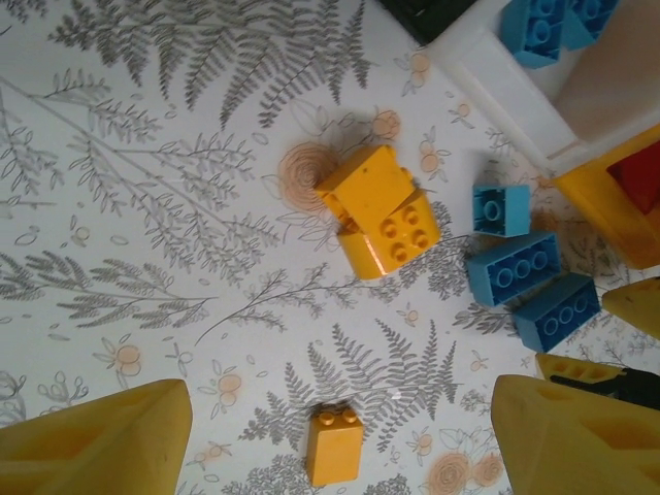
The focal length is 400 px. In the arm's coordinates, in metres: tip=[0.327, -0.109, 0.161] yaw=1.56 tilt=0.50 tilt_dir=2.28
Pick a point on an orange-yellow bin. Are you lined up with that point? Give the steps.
Orange-yellow bin: at (607, 205)
Going straight down, the gripper lands at: (241, 278)
Error right in the picture ≈ 0.241 m
Error up in the picture ≈ 0.037 m
Picture right, in the arm's axes = (cos(yaw), sin(yaw)) = (cos(1.56), sin(1.56)) = (0.011, 1.000)
Picture up, in the arm's axes = (-sin(yaw), cos(yaw)) = (-1.000, 0.011)
Move = error right × picture right + error up × picture up = 0.241 × (0.011, 1.000) + 0.037 × (-1.000, 0.011) = (-0.034, 0.241) m
Goal = tip + move = (0.327, -0.109) + (-0.034, 0.241) = (0.293, 0.132) m
Length of the move = √((-0.034)² + 0.241²) = 0.243 m
Lined up (within 0.02 m)? 0.243 ≥ 0.02, so no
